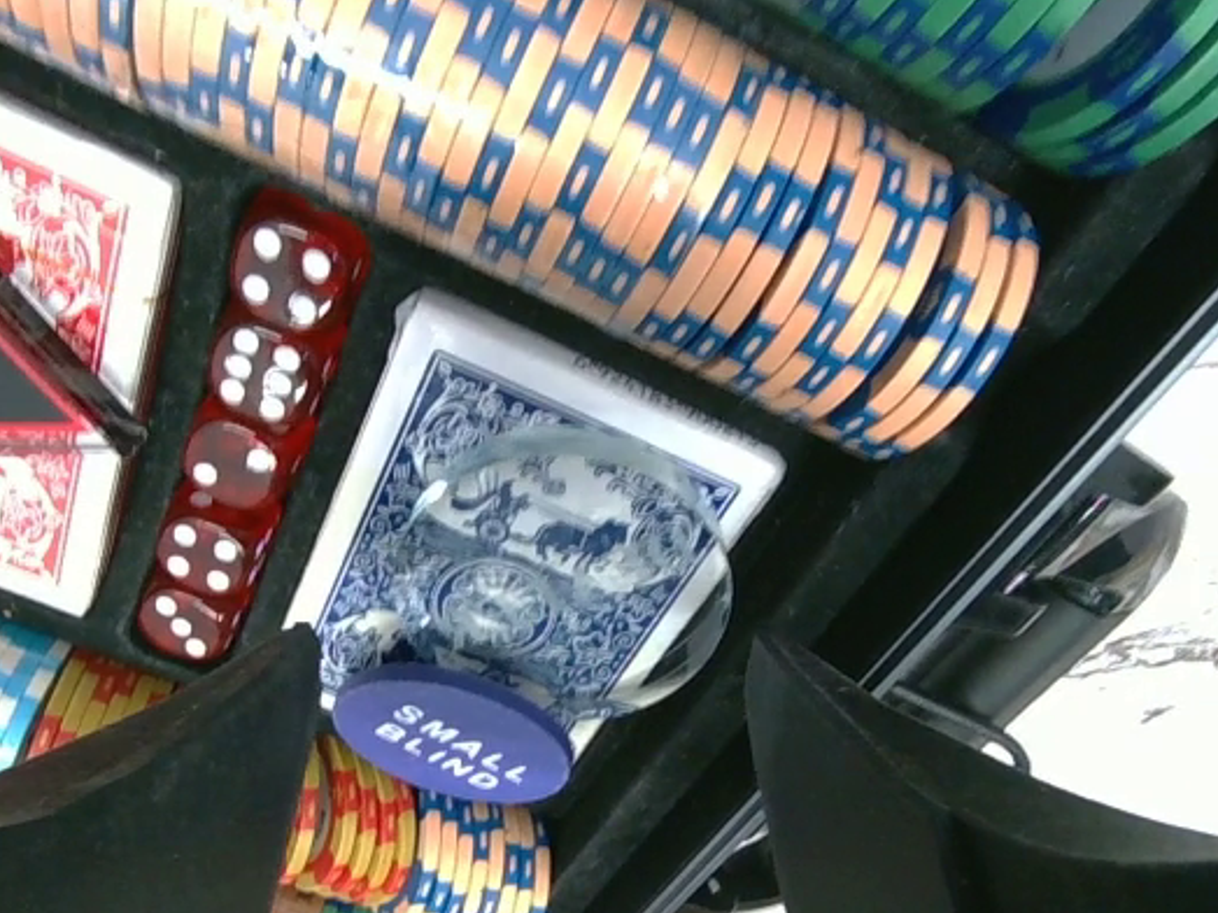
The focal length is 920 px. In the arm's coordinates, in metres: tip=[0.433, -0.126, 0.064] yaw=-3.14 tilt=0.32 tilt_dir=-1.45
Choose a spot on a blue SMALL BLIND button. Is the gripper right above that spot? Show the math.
Blue SMALL BLIND button: pixel (455, 734)
Going straight down, the gripper lands at: (539, 603)
Error right in the image ≈ -0.017 m
Error up in the image ≈ -0.027 m
Image right, in the arm's axes = (cos(yaw), sin(yaw)) = (cos(-3.14), sin(-3.14)) = (-1.000, -0.002)
Image up, in the arm's axes = (-sin(yaw), cos(yaw)) = (0.002, -1.000)
Move = error right · image right + error up · image up = -0.017 · (-1.000, -0.002) + (-0.027) · (0.002, -1.000) = (0.017, 0.027) m
Goal = tip + move = (0.433, -0.126) + (0.017, 0.027) = (0.450, -0.099) m
Length of the move = √(0.017² + 0.027²) = 0.032 m
Lined up (within 0.02 m)? 0.032 ≥ 0.02, so no
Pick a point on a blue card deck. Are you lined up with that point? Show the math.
Blue card deck: pixel (432, 401)
Going straight down, the gripper lands at: (539, 603)
Error right in the image ≈ -0.017 m
Error up in the image ≈ 0.037 m
Image right, in the arm's axes = (cos(yaw), sin(yaw)) = (cos(-3.14), sin(-3.14)) = (-1.000, -0.002)
Image up, in the arm's axes = (-sin(yaw), cos(yaw)) = (0.002, -1.000)
Move = error right · image right + error up · image up = -0.017 · (-1.000, -0.002) + 0.037 · (0.002, -1.000) = (0.017, -0.037) m
Goal = tip + move = (0.433, -0.126) + (0.017, -0.037) = (0.450, -0.163) m
Length of the move = √(0.017² + (-0.037)²) = 0.041 m
Lined up (within 0.02 m)? 0.041 ≥ 0.02, so no
